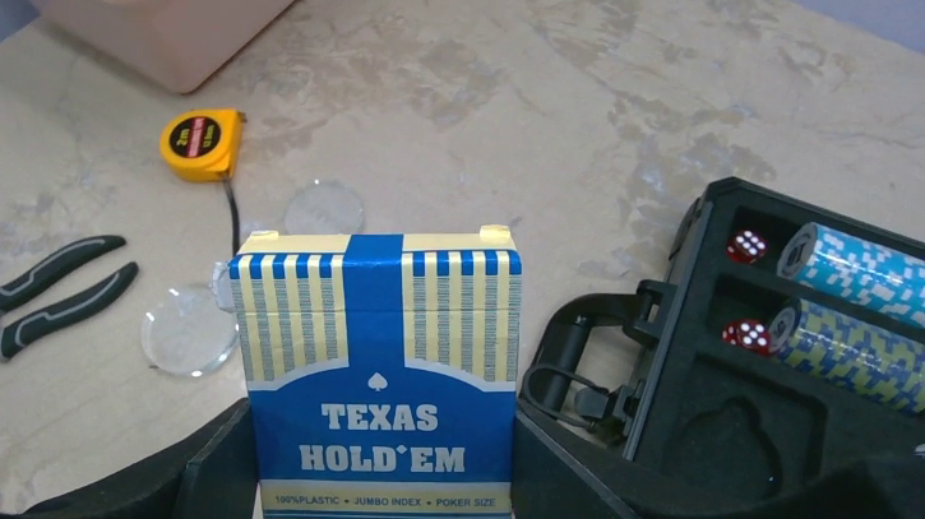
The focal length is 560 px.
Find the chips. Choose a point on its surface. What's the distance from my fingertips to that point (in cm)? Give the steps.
Where the fingertips would meet: pixel (385, 408), depth ≈ 14.6 cm
Chips: pixel (852, 270), depth ≈ 29.6 cm
Ahead = object depth - fingertip depth = 29.6 - 14.6 = 15.0 cm
Right of the fingertips ≈ 25.1 cm
Down from the fingertips ≈ -3.7 cm
Straight-line distance = √(ahead² + right² + down²) = √(15.0² + 25.1² + (-3.7)²) = 29.5 cm
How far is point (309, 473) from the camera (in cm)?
12.9
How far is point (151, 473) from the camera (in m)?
0.087
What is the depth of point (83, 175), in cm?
43.3
